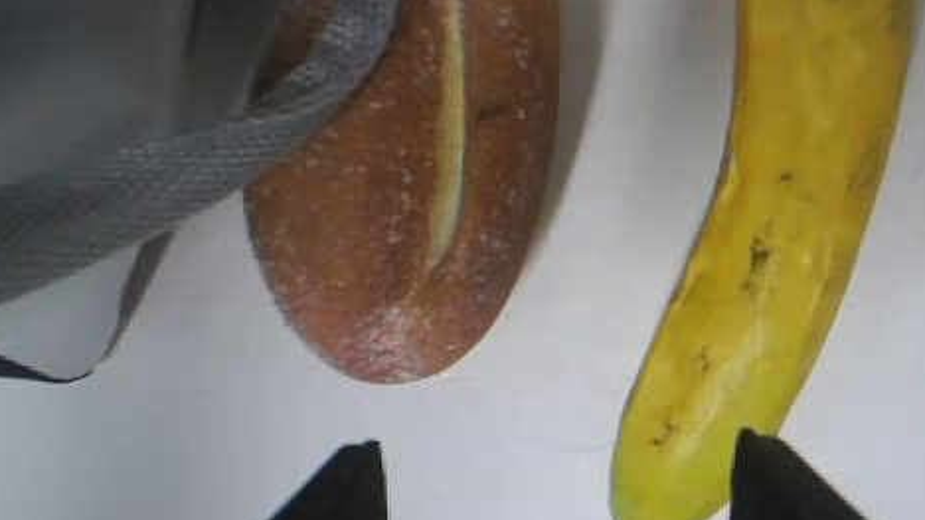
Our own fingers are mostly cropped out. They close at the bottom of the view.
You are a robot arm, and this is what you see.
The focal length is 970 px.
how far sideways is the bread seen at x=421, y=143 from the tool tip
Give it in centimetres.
Left by 2.7 centimetres
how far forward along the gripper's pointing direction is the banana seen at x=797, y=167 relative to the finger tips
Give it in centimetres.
Roughly 10.9 centimetres
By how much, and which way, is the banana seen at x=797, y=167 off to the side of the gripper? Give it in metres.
Right by 0.056 metres
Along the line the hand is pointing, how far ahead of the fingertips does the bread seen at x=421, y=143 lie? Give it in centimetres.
Roughly 11.0 centimetres
